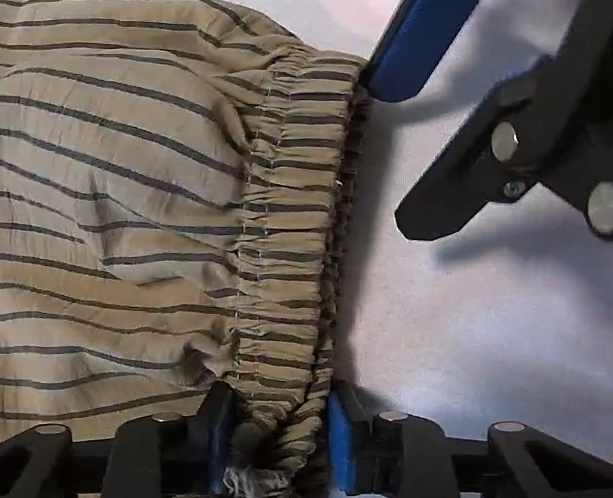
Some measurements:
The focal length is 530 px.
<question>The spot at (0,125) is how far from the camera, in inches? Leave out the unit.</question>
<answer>6.2</answer>
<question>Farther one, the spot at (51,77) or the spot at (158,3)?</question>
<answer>spot at (158,3)</answer>
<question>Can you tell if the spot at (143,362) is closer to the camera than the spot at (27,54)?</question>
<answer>Yep.</answer>
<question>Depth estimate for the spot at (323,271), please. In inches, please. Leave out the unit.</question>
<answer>5.8</answer>
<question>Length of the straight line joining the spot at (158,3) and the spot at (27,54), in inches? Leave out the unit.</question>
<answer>2.7</answer>
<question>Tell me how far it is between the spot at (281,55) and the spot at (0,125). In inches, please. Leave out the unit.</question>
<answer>3.9</answer>
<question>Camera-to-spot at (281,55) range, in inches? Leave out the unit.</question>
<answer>6.4</answer>
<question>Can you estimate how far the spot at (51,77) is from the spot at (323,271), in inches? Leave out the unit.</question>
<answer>4.3</answer>
